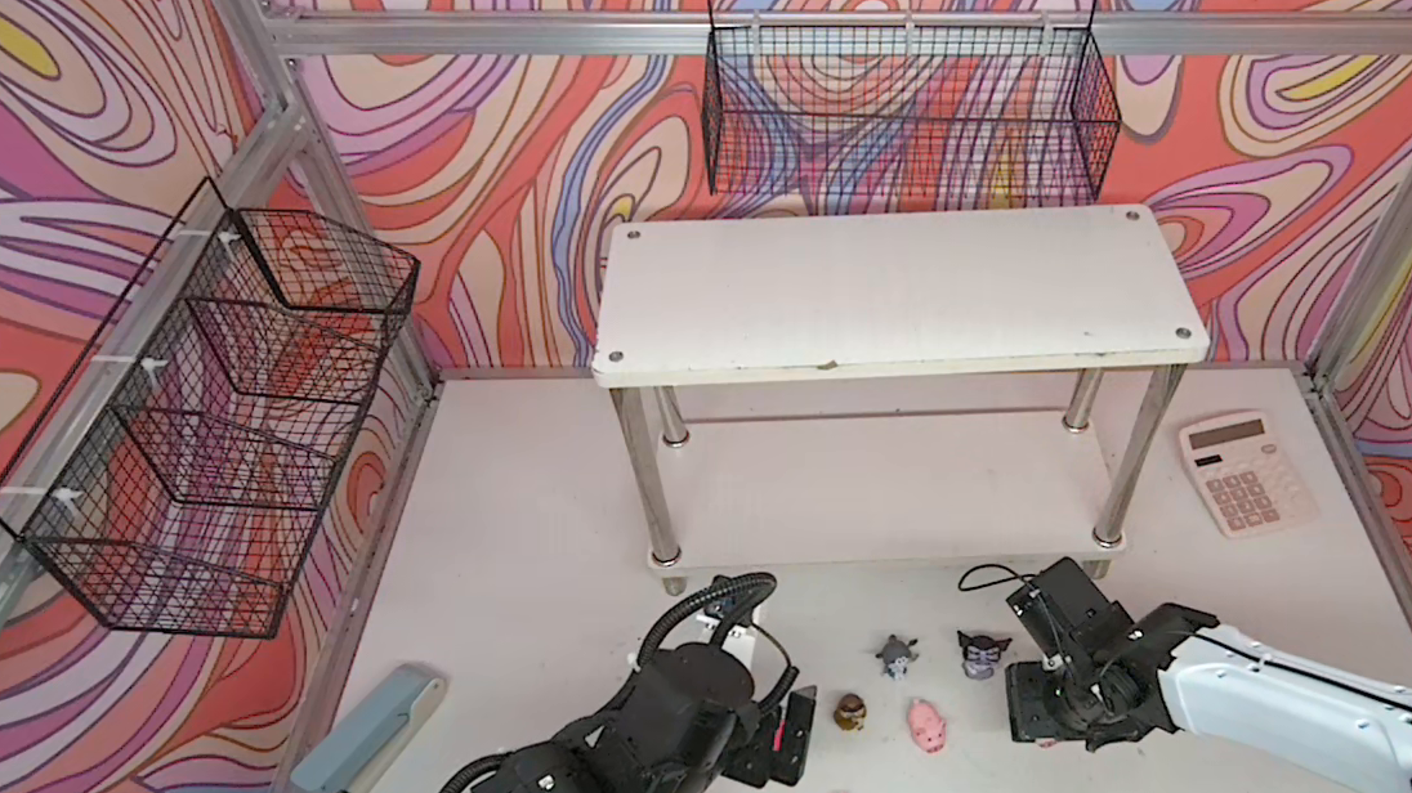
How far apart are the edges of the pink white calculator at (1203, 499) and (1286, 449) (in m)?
0.126
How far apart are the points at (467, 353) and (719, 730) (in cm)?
85.0
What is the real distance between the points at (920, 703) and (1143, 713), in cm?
30.6
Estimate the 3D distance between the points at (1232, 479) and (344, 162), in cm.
105.2
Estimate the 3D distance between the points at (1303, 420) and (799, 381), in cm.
75.6
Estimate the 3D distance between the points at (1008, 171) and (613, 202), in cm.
44.8
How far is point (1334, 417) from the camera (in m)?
1.251
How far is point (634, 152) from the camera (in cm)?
103.7
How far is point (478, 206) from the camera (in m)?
1.079
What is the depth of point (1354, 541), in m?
1.076
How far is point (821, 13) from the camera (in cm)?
92.4
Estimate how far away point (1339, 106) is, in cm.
99.8
